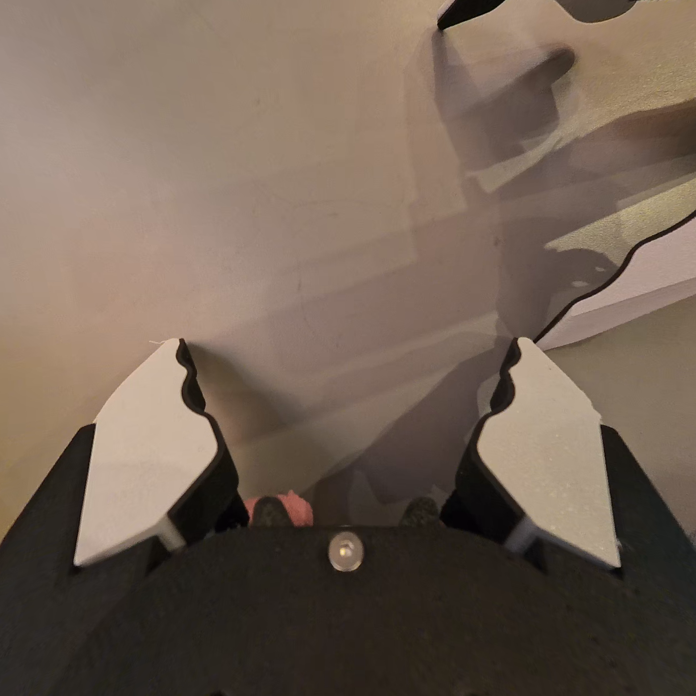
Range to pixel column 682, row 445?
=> About 0.129 meters
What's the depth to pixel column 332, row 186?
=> About 0.139 meters
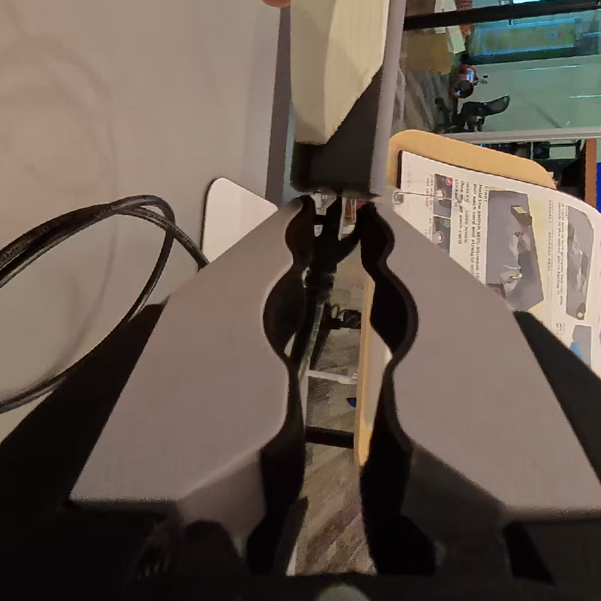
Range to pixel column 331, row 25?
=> About 0.089 meters
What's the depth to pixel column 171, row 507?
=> About 0.067 meters
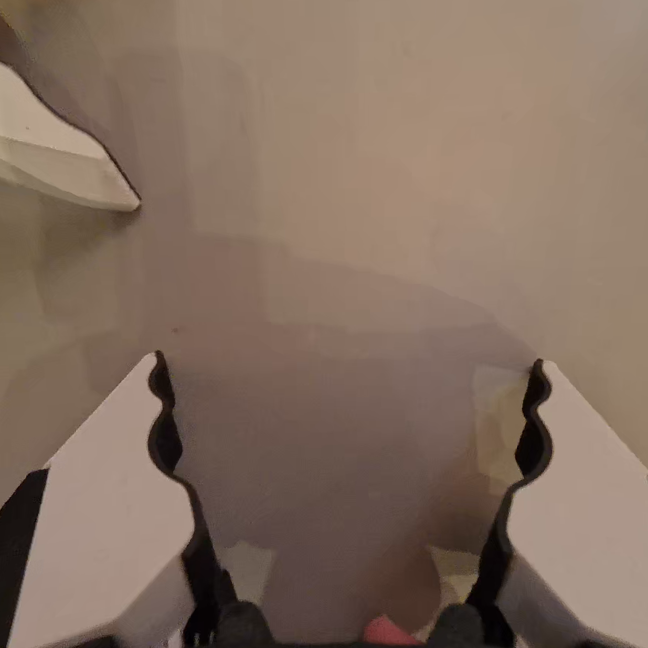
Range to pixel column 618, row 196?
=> About 0.157 meters
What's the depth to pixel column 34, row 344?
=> About 0.154 meters
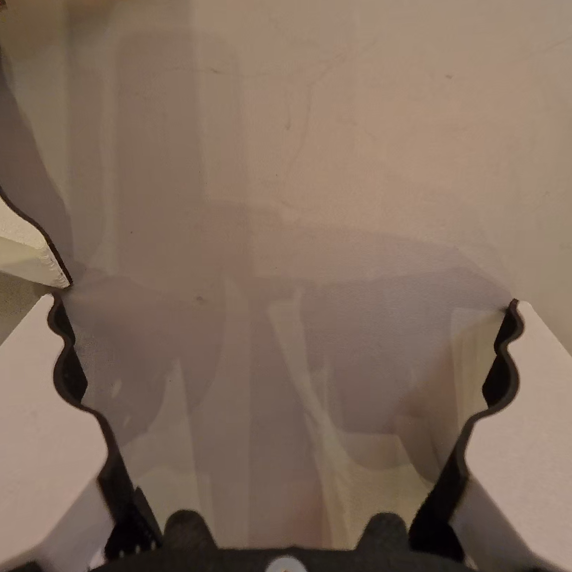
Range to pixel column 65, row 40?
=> About 0.166 meters
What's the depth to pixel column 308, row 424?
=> About 0.130 meters
